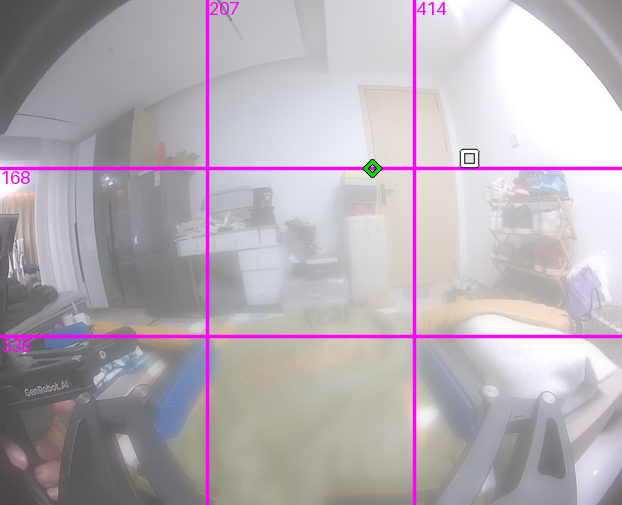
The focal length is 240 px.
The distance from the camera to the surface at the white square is 175 centimetres.
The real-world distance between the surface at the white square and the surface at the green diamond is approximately 96 centimetres.
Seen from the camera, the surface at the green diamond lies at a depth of 205 centimetres.
